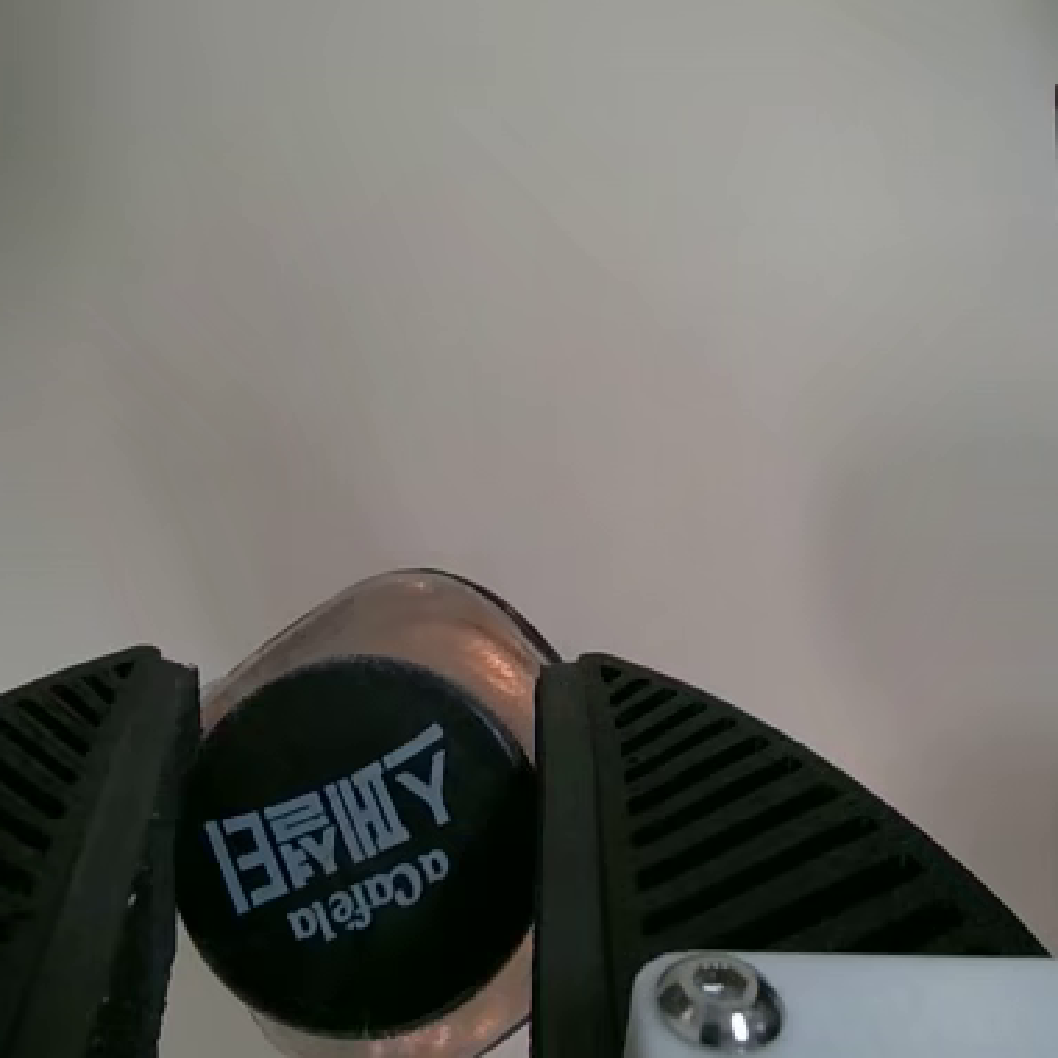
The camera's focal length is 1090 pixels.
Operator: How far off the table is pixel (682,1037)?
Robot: Pixel (682,1037) is 8.2 inches above the table.
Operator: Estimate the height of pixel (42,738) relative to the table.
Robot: Measured up from the table, pixel (42,738) is at 7.0 inches.
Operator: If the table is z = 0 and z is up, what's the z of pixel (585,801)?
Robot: Relative to the table, the height of pixel (585,801) is 7.0 inches.
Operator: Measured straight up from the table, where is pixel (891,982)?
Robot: Pixel (891,982) is 8.1 inches above the table.
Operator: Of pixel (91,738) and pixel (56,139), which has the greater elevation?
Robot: Of pixel (91,738) and pixel (56,139), pixel (91,738) is higher.
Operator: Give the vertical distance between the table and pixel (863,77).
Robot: Pixel (863,77) is 0.0 inches above the table.
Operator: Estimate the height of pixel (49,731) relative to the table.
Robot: Measured up from the table, pixel (49,731) is at 6.9 inches.
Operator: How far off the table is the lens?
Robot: The lens's height over the table is 11.0 inches.
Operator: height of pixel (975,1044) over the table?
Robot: Pixel (975,1044) is 8.2 inches above the table.
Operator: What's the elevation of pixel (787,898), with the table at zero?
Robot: Relative to the table, the height of pixel (787,898) is 7.5 inches.
